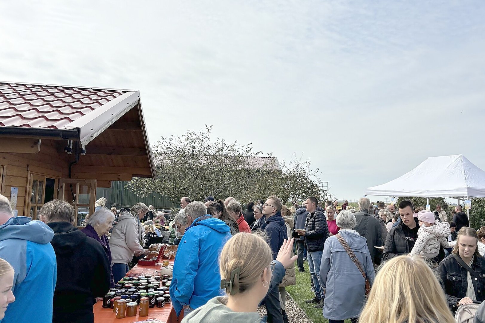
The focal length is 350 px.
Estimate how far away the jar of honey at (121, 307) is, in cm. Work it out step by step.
Opposite edges: (121, 299), (120, 318)
Actual size ~ 18.2 cm
Apparent size = sqrt((121 - 120)**2 + (318 - 299)**2) = 19 px
Depth = focal length * actual size / apparent size = 350 * 18.2 / 19 = 335.3 cm
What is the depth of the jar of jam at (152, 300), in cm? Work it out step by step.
Opposite edges: (151, 292), (152, 307)
Actual size ~ 16.1 cm
Apparent size = sqrt((152 - 151)**2 + (307 - 292)**2) = 15 px
Depth = focal length * actual size / apparent size = 350 * 16.1 / 15 = 375.7 cm
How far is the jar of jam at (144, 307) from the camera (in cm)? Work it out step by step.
Opposite edges: (144, 296), (143, 316)
Actual size ~ 19.1 cm
Apparent size = sqrt((144 - 143)**2 + (316 - 296)**2) = 20 px
Depth = focal length * actual size / apparent size = 350 * 19.1 / 20 = 334.3 cm
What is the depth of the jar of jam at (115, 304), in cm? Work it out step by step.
Opposite edges: (120, 296), (113, 312)
Actual size ~ 17.4 cm
Apparent size = sqrt((120 - 113)**2 + (312 - 296)**2) = 17 px
Depth = focal length * actual size / apparent size = 350 * 17.4 / 17 = 358.2 cm
